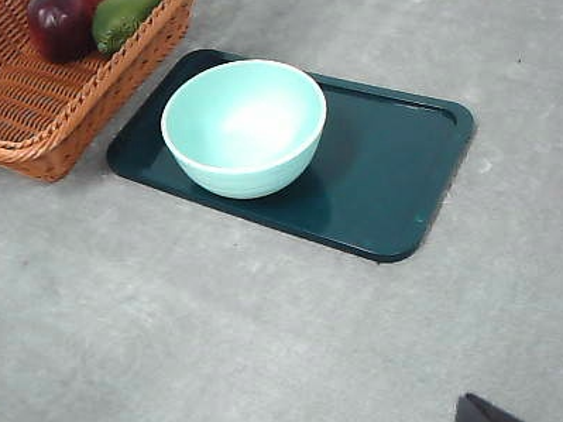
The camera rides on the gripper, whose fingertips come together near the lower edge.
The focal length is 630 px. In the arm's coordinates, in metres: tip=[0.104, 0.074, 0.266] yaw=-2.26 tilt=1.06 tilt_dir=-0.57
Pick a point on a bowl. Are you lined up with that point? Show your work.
Bowl: at (241, 124)
Going straight down, the gripper lands: below the image
Offset right in the image: about -0.028 m
Offset up in the image: about 0.349 m
Image right, in the arm's axes = (cos(yaw), sin(yaw)) = (cos(-2.26), sin(-2.26)) = (-0.636, -0.772)
Image up, in the arm's axes = (-sin(yaw), cos(yaw)) = (0.772, -0.636)
Move = offset right * image right + offset up * image up = -0.028 * (-0.636, -0.772) + 0.349 * (0.772, -0.636) = (0.287, -0.200) m
New position = tip + move = (0.104, 0.074) + (0.287, -0.200) = (0.391, -0.126) m
Distance to move = sqrt(0.287^2 + (-0.200)^2) = 0.350 m
Lined up (within 0.02 m)? 0.350 >= 0.02, so no
